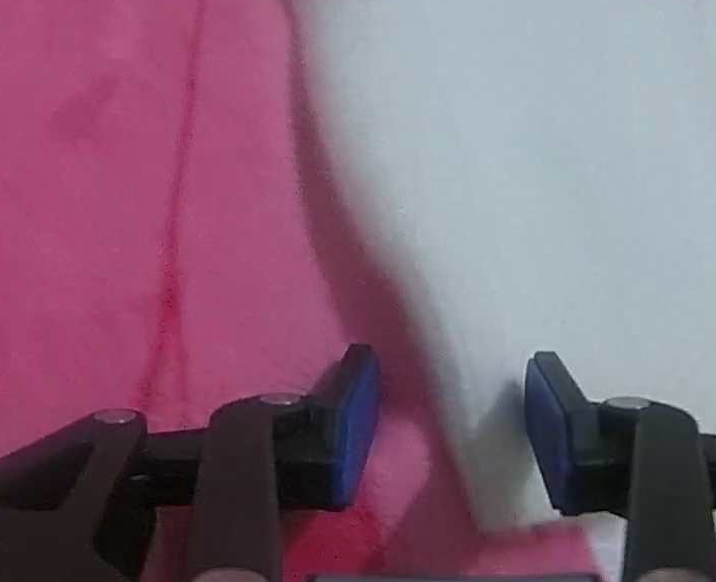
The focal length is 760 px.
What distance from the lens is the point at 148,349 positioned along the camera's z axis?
5.62 inches

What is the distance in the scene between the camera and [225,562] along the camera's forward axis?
0.234ft

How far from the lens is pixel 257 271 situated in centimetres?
16.4

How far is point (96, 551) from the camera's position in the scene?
71 mm

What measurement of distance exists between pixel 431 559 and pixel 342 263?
0.071 metres

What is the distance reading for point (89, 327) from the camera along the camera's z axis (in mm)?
139

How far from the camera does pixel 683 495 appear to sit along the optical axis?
7.7cm

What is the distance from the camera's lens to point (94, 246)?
14.8cm

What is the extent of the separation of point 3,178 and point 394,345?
0.299 feet

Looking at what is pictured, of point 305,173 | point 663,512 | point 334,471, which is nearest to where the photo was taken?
point 663,512

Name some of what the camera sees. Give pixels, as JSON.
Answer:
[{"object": "white fleece garment", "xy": [548, 109]}]

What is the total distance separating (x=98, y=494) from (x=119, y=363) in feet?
0.202

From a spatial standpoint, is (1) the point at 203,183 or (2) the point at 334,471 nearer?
(2) the point at 334,471

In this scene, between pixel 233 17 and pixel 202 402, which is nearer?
pixel 202 402

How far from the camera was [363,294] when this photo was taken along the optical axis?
174mm

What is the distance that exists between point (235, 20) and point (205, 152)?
0.179 feet

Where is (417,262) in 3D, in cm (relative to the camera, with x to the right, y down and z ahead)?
(1.4, -0.7, 17.6)

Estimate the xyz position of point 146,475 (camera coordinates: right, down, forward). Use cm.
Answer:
(-2.8, 2.4, 9.5)
